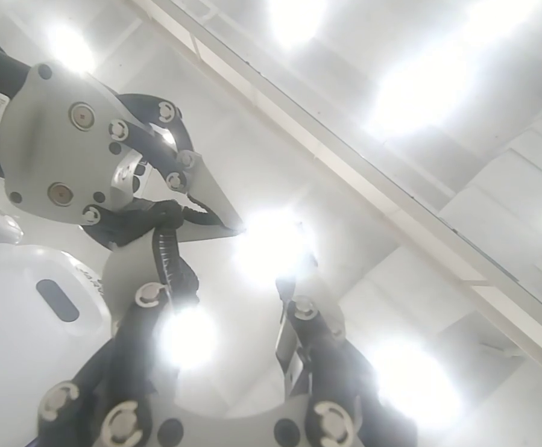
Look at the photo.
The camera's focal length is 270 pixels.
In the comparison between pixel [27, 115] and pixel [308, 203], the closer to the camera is pixel [27, 115].
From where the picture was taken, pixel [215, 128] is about 12 ft away.
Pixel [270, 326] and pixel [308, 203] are 5 ft apart.
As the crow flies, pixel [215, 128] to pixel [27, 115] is 12 ft.
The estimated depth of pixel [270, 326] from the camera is 11 ft.
